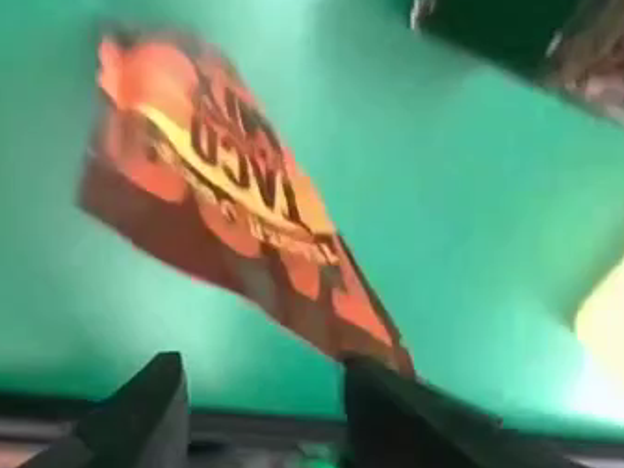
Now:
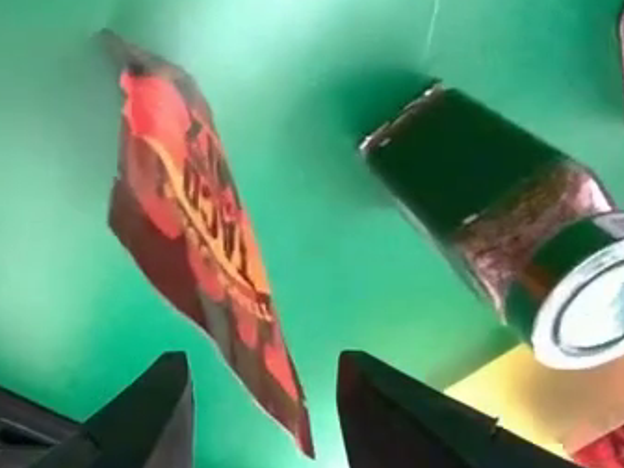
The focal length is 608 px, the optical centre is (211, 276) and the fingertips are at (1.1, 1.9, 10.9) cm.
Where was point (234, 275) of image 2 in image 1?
[280, 223]
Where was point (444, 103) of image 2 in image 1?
out of view
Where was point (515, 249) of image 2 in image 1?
out of view
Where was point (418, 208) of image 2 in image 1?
[494, 59]
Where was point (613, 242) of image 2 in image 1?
out of view
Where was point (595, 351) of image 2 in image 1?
out of view
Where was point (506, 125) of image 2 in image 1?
out of view
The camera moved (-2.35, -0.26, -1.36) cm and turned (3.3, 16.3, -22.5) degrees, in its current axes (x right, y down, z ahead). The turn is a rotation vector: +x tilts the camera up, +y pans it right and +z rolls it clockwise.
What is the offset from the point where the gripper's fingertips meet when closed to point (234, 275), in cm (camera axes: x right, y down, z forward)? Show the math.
Match in image 1: (280, 223)
Lens distortion: small
Without the rotation = (280, 223) rotated by (-3.3, -16.3, 22.5) degrees = (119, 254)
Disparity in x = 119 − 234 = -115 px
Pixels from centre = 119 − 211 = -92 px
Depth = (focal length × move right − pixels from centre × move ahead) ÷ disparity = (608 × (-2.35) − (-92) × (-1.36)) ÷ (-115) = (-1428.8 − 125.12) ÷ (-115) = -1553.92 ÷ (-115) = 13.5 cm
Right of the camera = (x − centre x) × depth ÷ focal length = (234 − 211) × 13.5 ÷ 608 = 0.5 cm
Down from the camera = (y − centre y) × depth ÷ focal length = (275 − 276) × 13.5 ÷ 608 = 0.0 cm
Offset = (right, down, depth) − fingertips = (0.5, 0.0, 13.5) − (1.1, 1.9, 10.9) = (-0.6, -1.9, 2.6) cm
Between the fingers? no
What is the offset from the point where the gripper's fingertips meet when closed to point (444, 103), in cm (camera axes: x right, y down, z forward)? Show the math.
Match in image 1: out of view, so can't triangulate
Depth by eye ≈ 22.0 cm
Right of the camera = (x − centre x) × depth ÷ focal length = (444 − 211) × 22.0 ÷ 608 = 8.4 cm
Down from the camera = (y − centre y) × depth ÷ focal length = (103 − 276) × 22.0 ÷ 608 = -6.3 cm
Offset = (right, down, depth) − fingertips = (8.4, -6.3, 22.0) − (1.1, 1.9, 10.9) = (7.3, -8.2, 11.1) cm
Between the fingers? no
